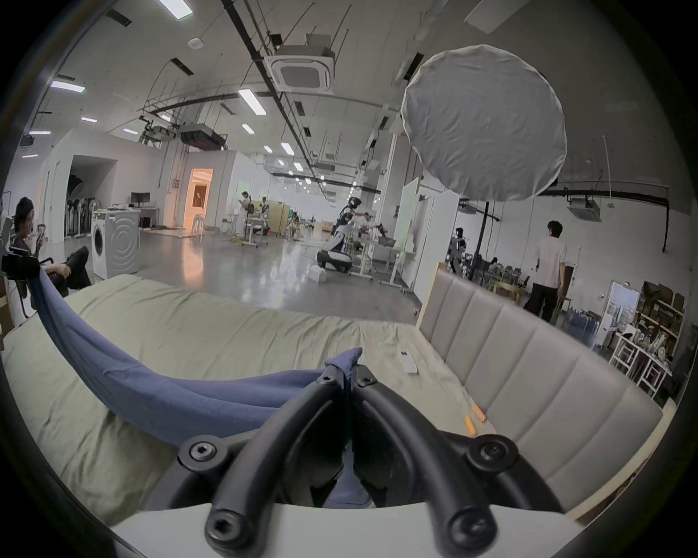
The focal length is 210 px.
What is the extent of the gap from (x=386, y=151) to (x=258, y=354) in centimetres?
733.7

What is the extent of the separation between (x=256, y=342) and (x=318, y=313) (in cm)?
146.3

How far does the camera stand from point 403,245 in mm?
3684

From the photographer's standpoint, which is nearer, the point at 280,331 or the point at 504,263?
the point at 280,331

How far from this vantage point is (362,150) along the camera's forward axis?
6.712 m

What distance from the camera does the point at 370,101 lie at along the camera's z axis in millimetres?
4571

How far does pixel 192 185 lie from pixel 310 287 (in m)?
6.539

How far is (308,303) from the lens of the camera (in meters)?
2.345

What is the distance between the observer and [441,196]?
2816 millimetres

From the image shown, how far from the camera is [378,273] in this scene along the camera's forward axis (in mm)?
4616

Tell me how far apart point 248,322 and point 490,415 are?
3.189 feet

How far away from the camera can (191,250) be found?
3.561 m

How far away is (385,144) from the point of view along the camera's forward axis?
5923mm

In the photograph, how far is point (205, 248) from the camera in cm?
391.7

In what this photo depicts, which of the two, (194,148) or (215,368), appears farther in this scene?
(194,148)

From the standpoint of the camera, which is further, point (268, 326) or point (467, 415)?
point (268, 326)

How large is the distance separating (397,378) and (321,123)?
26.018 feet

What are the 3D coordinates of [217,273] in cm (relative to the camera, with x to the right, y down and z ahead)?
(-199.2, -9.6, 272.4)

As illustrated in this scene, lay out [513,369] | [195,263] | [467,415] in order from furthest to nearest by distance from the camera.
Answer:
[195,263], [467,415], [513,369]

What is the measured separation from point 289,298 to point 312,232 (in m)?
4.953

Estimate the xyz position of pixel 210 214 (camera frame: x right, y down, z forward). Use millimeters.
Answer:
(-4695, -2178, 5733)

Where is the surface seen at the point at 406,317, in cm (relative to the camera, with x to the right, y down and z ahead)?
(71.2, 47.7, 247.4)

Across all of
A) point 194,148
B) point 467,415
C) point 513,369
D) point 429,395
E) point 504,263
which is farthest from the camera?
point 504,263
